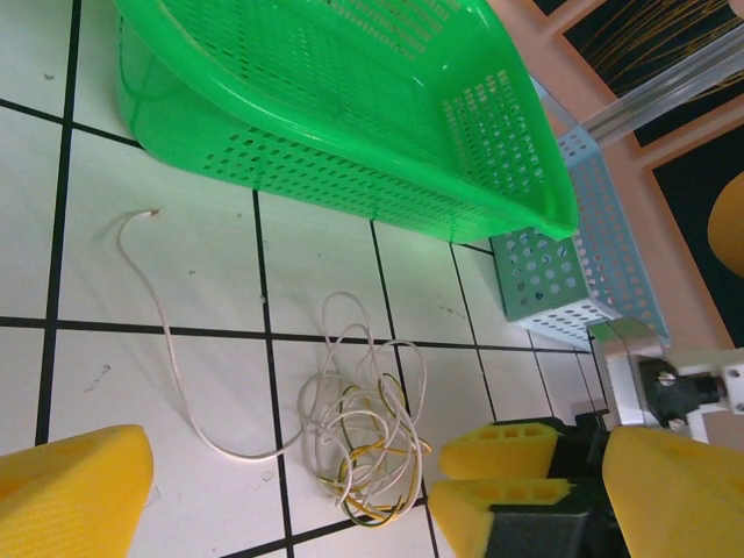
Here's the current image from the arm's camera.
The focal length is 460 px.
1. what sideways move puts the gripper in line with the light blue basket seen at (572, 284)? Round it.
right: 17 cm
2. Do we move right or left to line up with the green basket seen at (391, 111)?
right
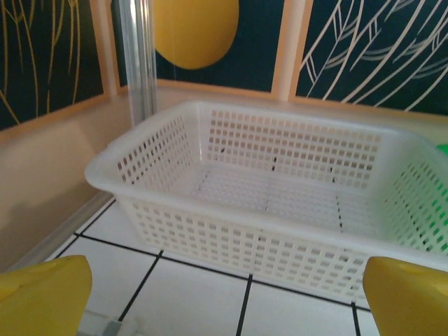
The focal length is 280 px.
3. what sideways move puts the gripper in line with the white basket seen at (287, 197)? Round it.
right: 9 cm
